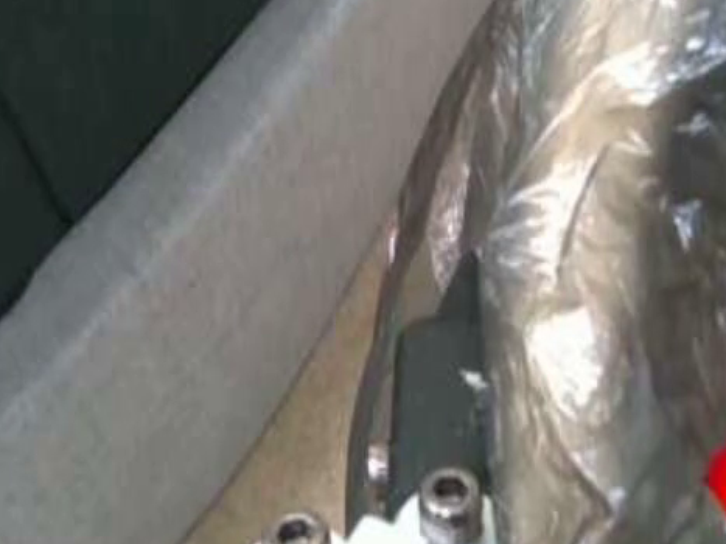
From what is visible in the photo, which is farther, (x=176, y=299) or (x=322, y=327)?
(x=322, y=327)

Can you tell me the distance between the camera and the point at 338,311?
0.558m

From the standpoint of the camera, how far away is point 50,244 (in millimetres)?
379

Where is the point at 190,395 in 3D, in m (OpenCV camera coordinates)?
(-0.098, 0.053, 0.442)

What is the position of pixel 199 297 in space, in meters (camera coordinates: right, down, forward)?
(-0.088, 0.011, 0.422)

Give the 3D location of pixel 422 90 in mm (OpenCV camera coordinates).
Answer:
(48, -105, 592)

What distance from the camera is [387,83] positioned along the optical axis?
1.759ft

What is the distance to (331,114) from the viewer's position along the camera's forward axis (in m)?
0.482

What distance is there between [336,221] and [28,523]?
0.236 metres

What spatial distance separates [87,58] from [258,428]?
21.8cm

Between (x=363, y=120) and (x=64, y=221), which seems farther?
(x=363, y=120)

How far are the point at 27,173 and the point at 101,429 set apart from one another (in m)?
0.105

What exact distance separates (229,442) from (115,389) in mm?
106

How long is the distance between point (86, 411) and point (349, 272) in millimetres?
223

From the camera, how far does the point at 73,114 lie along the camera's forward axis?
14.46 inches

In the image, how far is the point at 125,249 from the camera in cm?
38.9

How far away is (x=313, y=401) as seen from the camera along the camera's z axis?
1.721ft

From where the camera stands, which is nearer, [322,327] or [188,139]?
[188,139]

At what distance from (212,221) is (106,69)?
78 millimetres

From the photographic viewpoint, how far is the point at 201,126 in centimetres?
42.1

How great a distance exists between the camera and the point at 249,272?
453mm
